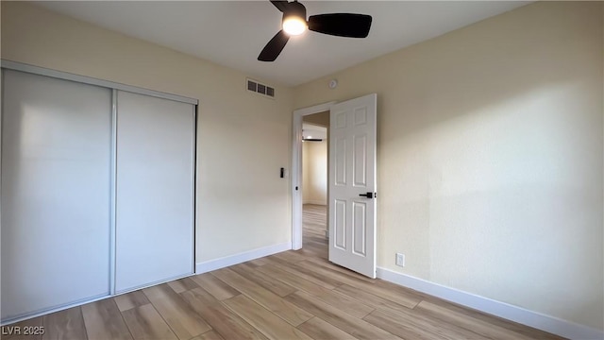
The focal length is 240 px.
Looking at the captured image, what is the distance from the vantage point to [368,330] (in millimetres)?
1862

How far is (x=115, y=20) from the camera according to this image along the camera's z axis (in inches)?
85.1

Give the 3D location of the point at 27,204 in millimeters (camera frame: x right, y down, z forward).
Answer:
(-2198, 276, 1960)

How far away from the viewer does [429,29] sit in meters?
2.28

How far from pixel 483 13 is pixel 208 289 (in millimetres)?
3571

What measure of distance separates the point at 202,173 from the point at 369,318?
229 centimetres

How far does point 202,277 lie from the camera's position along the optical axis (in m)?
2.80

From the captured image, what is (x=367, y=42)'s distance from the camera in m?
2.49

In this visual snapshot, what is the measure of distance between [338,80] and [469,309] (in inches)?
111

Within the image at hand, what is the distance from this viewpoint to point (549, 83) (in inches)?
72.4

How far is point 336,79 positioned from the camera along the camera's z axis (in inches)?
128

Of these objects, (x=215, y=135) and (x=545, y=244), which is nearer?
(x=545, y=244)

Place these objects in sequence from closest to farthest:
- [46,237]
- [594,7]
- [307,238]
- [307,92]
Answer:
[594,7], [46,237], [307,92], [307,238]

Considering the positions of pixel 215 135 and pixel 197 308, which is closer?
pixel 197 308

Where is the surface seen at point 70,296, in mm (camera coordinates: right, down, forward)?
(-2033, 1105, 2145)

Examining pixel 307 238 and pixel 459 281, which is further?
pixel 307 238

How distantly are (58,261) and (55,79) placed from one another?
1.54 metres

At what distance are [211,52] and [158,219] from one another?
1.93 metres

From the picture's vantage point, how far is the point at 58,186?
2.08 metres

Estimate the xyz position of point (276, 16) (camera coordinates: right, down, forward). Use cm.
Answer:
(-22, -133, 211)

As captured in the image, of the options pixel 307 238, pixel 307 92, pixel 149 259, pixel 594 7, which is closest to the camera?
pixel 594 7

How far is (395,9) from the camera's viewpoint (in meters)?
2.00

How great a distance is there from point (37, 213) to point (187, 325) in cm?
153
